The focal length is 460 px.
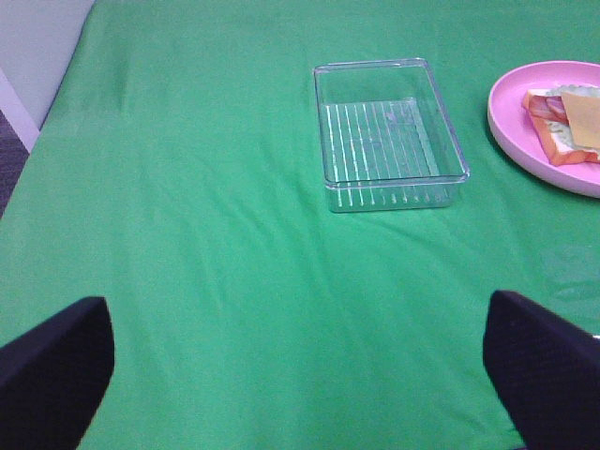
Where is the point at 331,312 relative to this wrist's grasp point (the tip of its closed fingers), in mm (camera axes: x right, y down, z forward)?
(28, 60, 271)

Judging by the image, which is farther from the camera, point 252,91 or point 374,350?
point 252,91

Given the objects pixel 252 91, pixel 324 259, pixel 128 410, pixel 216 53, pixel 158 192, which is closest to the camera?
pixel 128 410

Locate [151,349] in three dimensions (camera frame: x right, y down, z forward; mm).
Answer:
(-119, 117, 378)

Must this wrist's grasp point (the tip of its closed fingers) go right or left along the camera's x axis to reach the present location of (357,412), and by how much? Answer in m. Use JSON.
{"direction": "right", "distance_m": 0.044}

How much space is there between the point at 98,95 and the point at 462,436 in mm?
548

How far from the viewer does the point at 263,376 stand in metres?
0.360

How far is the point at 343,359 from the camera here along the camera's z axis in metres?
0.366

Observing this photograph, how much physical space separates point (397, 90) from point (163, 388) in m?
0.419

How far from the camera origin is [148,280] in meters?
0.418

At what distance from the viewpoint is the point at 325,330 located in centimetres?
38.1

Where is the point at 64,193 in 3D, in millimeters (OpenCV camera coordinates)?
(-246, -11, 490)

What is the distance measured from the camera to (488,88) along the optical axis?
576mm

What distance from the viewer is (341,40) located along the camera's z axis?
65.7 centimetres

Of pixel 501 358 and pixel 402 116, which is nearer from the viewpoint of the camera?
pixel 501 358

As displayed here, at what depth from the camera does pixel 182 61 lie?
63.8 centimetres

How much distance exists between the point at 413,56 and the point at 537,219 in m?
0.290

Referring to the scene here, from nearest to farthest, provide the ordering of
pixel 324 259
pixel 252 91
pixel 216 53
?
1. pixel 324 259
2. pixel 252 91
3. pixel 216 53

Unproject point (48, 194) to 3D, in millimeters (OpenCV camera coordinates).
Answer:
(-262, -10, 490)

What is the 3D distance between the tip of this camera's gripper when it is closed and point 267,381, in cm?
25.9

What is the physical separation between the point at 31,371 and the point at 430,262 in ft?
1.228

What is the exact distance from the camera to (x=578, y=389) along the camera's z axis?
3.38 inches

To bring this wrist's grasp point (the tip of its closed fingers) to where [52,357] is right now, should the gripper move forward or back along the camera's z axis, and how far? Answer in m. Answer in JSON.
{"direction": "back", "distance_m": 0.027}

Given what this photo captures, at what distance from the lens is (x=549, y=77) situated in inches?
22.15

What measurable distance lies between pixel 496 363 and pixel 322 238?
0.325 metres

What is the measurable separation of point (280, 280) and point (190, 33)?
44.2cm

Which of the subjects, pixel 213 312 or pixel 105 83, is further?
pixel 105 83
